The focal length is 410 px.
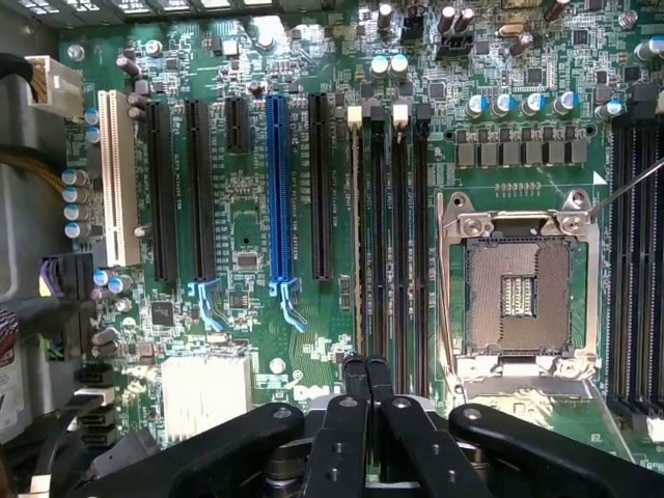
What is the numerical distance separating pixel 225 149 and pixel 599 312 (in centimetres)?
20.2

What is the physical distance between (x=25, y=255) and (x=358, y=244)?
162 mm

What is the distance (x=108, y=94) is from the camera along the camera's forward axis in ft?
0.640

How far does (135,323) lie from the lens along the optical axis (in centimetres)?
21.8

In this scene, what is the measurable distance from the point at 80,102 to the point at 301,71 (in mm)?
115

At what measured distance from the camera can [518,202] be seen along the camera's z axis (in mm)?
198

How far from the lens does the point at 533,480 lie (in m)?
0.088

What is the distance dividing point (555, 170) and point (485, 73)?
5.8 centimetres

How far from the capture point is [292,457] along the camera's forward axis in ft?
0.319

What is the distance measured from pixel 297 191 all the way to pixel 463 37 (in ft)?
0.346

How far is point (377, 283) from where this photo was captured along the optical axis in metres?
0.204

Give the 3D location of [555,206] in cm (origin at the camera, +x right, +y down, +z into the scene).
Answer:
(10.8, -2.3, 19.6)

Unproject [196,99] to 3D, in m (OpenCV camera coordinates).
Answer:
(-0.069, -0.079, 0.207)

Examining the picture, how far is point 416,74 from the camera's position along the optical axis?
198 millimetres

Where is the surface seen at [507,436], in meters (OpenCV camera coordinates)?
(0.041, 0.042, 0.093)

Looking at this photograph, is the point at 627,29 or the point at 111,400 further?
the point at 111,400

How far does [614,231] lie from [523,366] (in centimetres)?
7.8

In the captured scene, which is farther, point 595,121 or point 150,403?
point 150,403

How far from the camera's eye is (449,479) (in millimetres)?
75

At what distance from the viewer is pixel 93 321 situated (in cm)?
21.6

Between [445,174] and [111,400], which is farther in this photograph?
[111,400]
